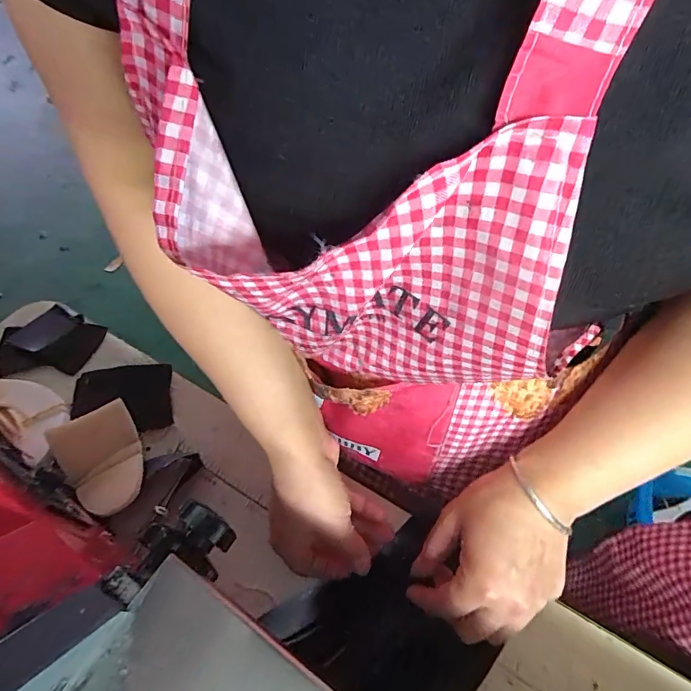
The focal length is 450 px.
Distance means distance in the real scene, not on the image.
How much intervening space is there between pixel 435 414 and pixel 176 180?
0.757 ft

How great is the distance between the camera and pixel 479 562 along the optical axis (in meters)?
0.295

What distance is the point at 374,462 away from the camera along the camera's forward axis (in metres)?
0.403

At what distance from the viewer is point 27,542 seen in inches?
8.66

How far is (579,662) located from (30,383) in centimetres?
56.7

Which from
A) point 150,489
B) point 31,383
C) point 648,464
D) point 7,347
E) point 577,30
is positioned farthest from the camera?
point 7,347

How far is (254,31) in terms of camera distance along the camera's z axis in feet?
0.497

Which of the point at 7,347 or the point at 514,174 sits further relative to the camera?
the point at 7,347

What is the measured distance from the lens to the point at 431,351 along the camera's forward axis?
0.735ft

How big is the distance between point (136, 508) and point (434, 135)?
1.295 ft

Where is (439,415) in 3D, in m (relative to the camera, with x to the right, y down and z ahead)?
(0.067, 0.050, 0.325)

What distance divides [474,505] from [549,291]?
0.679ft

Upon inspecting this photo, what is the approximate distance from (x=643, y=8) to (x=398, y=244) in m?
0.093

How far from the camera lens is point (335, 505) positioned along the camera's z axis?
322 millimetres

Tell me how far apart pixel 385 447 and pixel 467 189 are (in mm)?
258

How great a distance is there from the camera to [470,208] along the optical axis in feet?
0.535

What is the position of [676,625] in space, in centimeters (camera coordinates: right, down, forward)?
(29.7, 25.2, 40.7)

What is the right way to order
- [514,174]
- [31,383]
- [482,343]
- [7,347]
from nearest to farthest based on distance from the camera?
[514,174], [482,343], [31,383], [7,347]

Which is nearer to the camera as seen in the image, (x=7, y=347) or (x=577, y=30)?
(x=577, y=30)

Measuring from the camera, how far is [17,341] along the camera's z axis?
52.9 cm

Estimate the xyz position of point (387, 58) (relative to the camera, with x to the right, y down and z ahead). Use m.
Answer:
(0.014, -0.095, 0.149)

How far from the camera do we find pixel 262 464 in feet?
1.480

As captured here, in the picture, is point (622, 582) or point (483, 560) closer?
point (483, 560)
